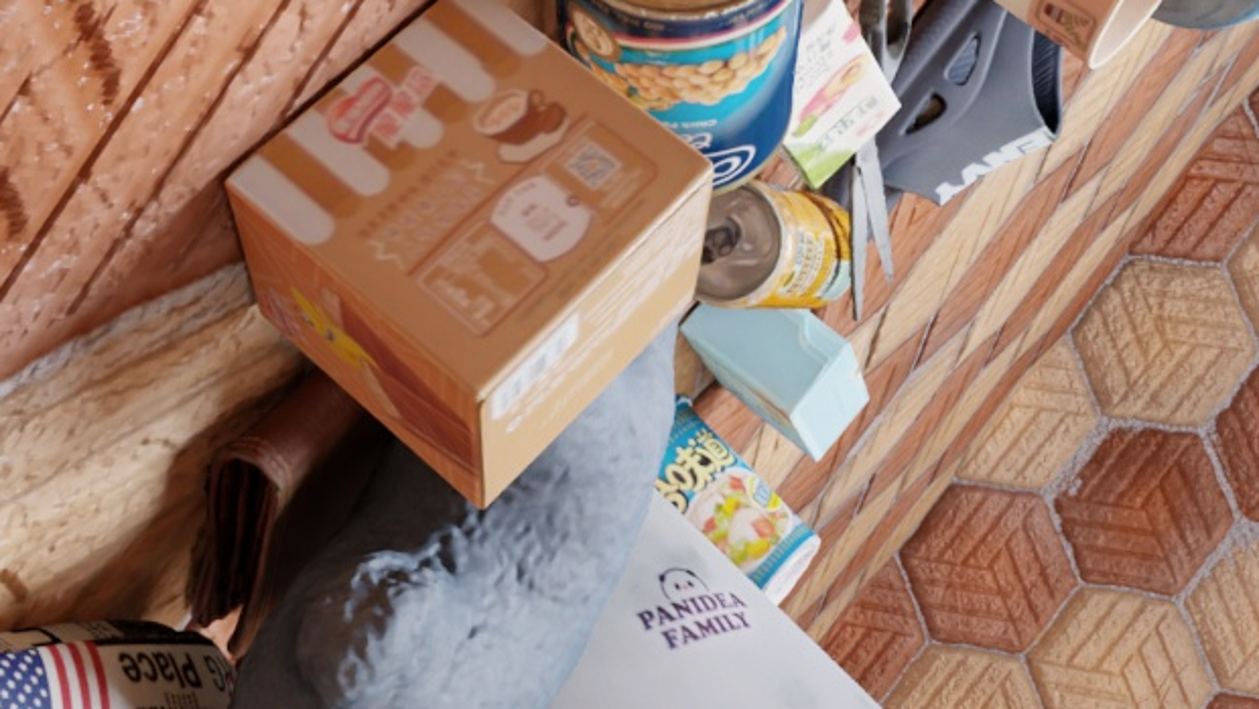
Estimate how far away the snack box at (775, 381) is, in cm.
100.7
